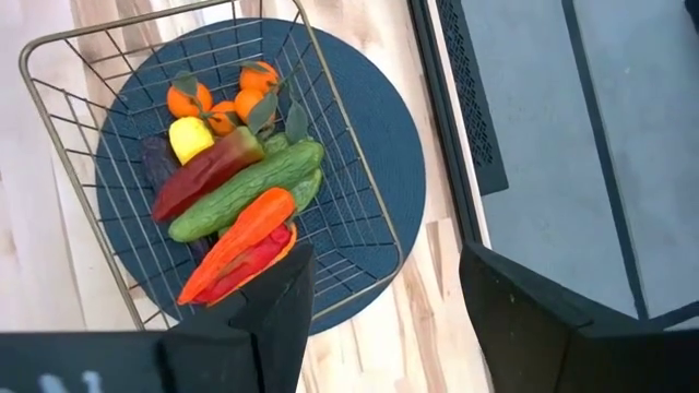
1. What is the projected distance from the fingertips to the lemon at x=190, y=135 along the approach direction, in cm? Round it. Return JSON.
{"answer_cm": 26}
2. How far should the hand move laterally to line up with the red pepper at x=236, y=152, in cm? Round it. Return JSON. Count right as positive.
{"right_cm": -12}
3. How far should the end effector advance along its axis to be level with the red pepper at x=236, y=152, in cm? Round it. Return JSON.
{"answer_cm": 24}
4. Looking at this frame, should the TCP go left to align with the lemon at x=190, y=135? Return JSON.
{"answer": true}
